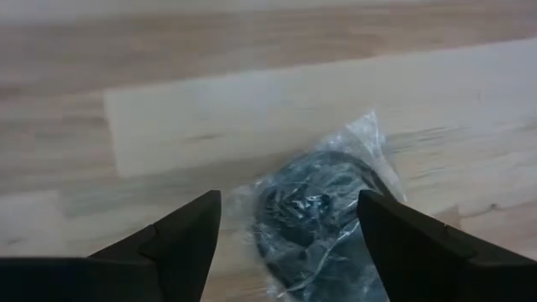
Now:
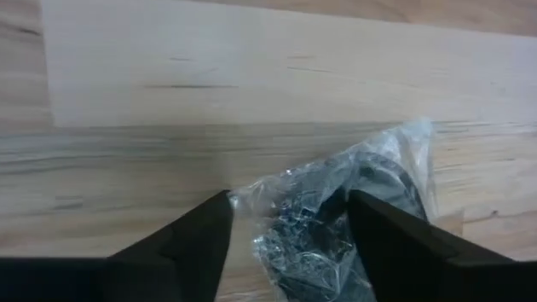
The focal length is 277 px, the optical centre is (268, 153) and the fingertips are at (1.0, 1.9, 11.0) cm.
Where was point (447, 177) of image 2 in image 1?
[436, 178]
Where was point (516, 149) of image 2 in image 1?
[506, 145]
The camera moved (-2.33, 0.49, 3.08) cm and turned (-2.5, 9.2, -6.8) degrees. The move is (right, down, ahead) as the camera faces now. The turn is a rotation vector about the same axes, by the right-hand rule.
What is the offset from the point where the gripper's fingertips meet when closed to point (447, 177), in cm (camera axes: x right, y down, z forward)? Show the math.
Match in image 1: (436, 178)
Lens distortion: small
Without the rotation = (436, 178) rotated by (2.5, -9.2, 6.8) degrees = (377, 180)
Shift in x = 377 − 447 = -70 px
Pixels from centre = 377 − 268 = 109 px
Depth = (focal length × move right − pixels from centre × move ahead) / shift = (277 × (-2.33) − 109 × 3.08) / (-70) = (-645.41 − 335.72) / (-70) = -981.13 / (-70) = 14.0 cm
Right of the camera ≈ 9.2 cm
Down from the camera ≈ 1.2 cm
Offset = (right, down, depth) − fingertips = (9.2, 1.2, 14.0) − (1.0, 1.9, 11.0) = (8.2, -0.7, 3.0) cm
Between the fingers? no
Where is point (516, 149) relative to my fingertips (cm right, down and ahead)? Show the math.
Match in image 1: (506, 145)
Lens distortion: small
Without the rotation = (506, 145) rotated by (2.5, -9.2, 6.8) degrees = (438, 157)
Shift in x = 438 − 516 = -78 px
Pixels from centre = 438 − 268 = 170 px
Depth = (focal length × move right − pixels from centre × move ahead) / shift = (277 × (-2.33) − 170 × 3.08) / (-78) = (-645.41 − 523.6) / (-78) = -1169.01 / (-78) = 15.0 cm
Right of the camera ≈ 13.6 cm
Down from the camera ≈ -0.2 cm
Offset = (right, down, depth) − fingertips = (13.6, -0.2, 15.0) − (1.0, 1.9, 11.0) = (12.6, -2.1, 4.0) cm
Between the fingers? no
